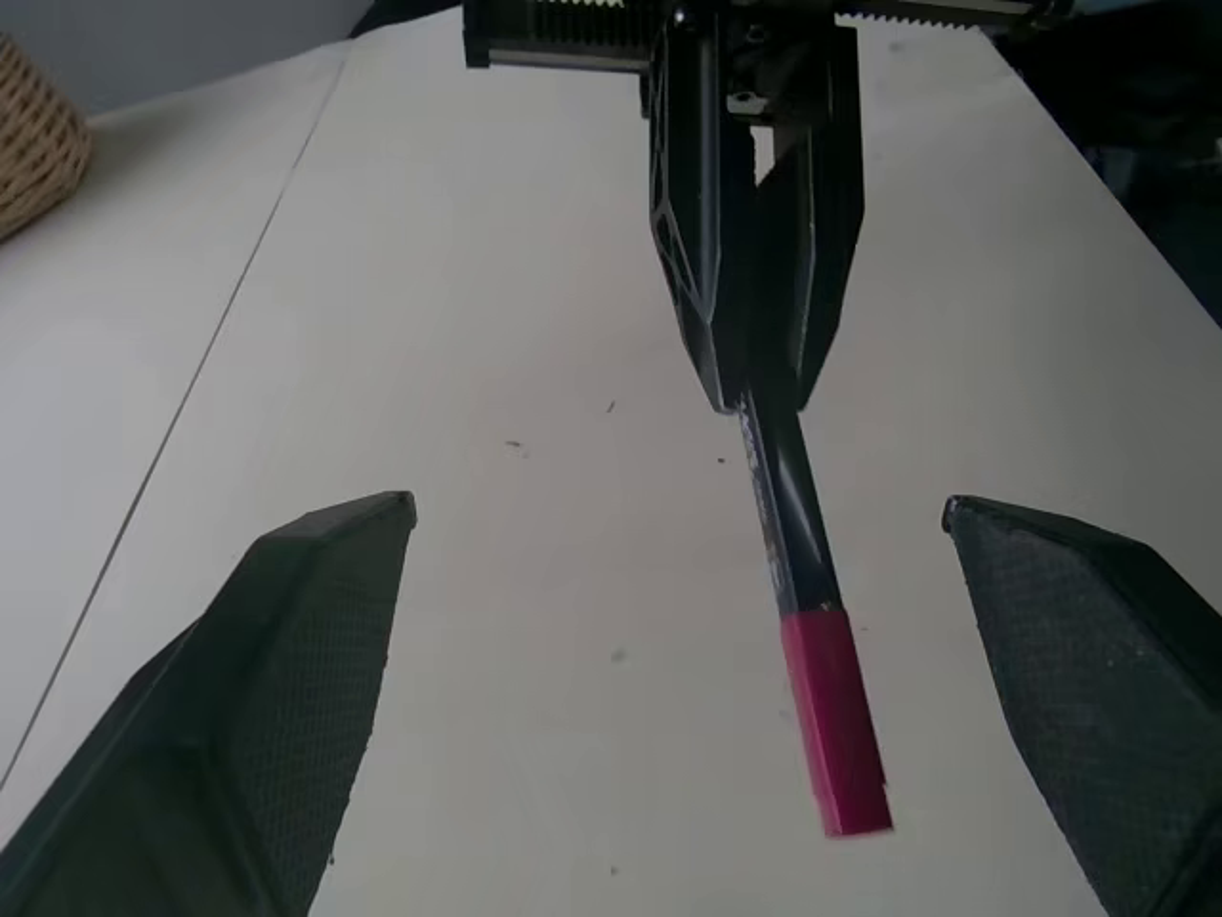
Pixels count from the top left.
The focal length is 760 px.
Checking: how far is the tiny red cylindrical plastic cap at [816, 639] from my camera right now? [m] 0.112
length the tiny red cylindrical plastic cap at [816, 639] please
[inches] 1.2
